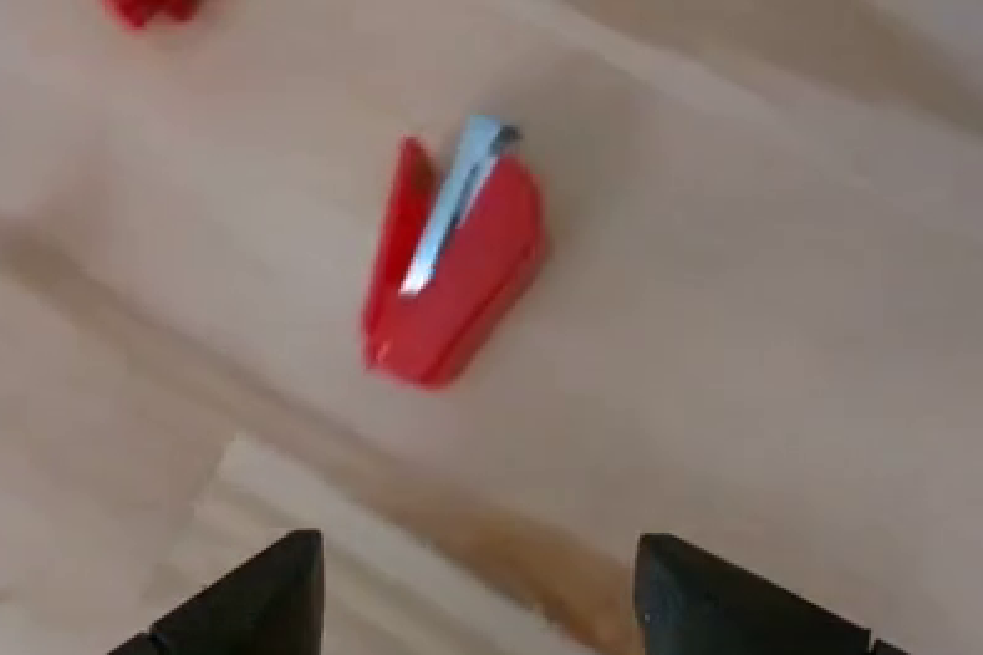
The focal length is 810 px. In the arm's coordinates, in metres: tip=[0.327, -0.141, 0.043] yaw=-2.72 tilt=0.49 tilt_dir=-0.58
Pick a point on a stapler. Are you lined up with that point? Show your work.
Stapler: pixel (451, 252)
Going straight down, the gripper lands at: (523, 564)
Error right in the image ≈ -0.008 m
Error up in the image ≈ 0.051 m
Image right, in the arm's axes = (cos(yaw), sin(yaw)) = (cos(-2.72), sin(-2.72)) = (-0.912, -0.409)
Image up, in the arm's axes = (-sin(yaw), cos(yaw)) = (0.409, -0.912)
Move = error right × image right + error up × image up = -0.008 × (-0.912, -0.409) + 0.051 × (0.409, -0.912) = (0.028, -0.043) m
New position = tip + move = (0.327, -0.141) + (0.028, -0.043) = (0.355, -0.184) m
Length of the move = √(0.028² + (-0.043)²) = 0.051 m
Lined up (within 0.02 m)? 0.051 ≥ 0.02, so no
